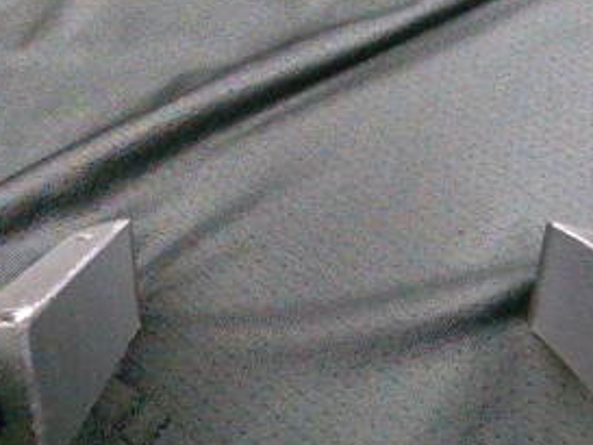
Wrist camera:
Q1. Give the depth of the point at x=389, y=170 relative to the camera. Report lengths in millimeters.
A1. 128

Q2. Give the depth of the point at x=333, y=341 relative to the camera. Report lengths in millimeters.
A2. 107

Q3. How much distance separates the camera from the point at x=292, y=72? Report lengths in millimeters.
A3. 134

Q4. depth from camera for the point at x=144, y=53
Report lengths in millimeters.
A4. 142

Q5. Would you say the point at x=402, y=140 lies more than 70 millimeters from where the camera is?
A5. yes

